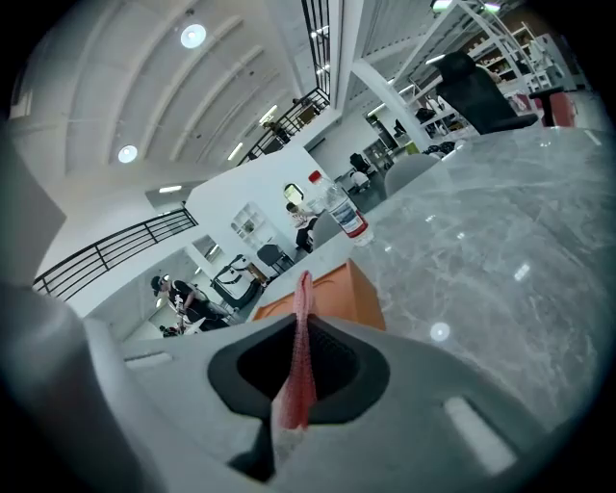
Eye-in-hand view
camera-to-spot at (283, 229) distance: 366 cm
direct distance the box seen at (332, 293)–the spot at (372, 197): 353 cm
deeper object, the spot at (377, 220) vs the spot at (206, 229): the spot at (206, 229)
